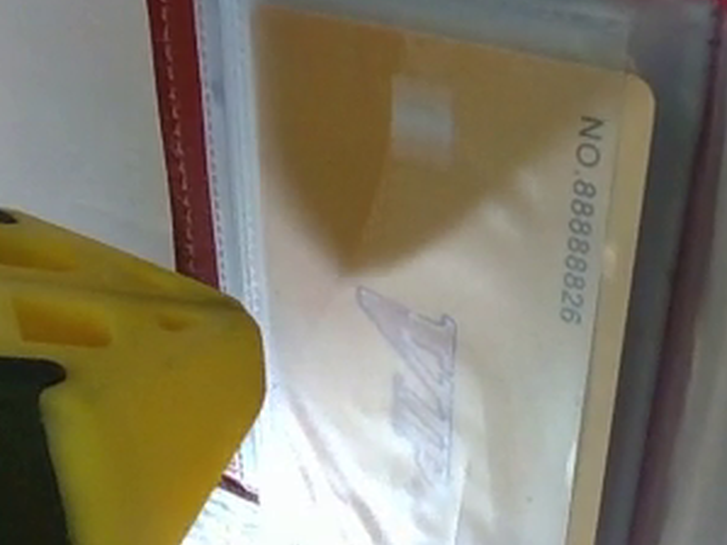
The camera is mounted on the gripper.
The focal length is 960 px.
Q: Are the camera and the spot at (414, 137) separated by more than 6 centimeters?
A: yes
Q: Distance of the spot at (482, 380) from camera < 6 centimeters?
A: no
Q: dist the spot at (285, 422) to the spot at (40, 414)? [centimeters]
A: 5.6 centimeters
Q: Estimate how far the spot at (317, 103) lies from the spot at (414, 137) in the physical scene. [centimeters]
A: 1.5 centimeters
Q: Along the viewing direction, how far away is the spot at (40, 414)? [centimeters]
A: 9.7 centimeters
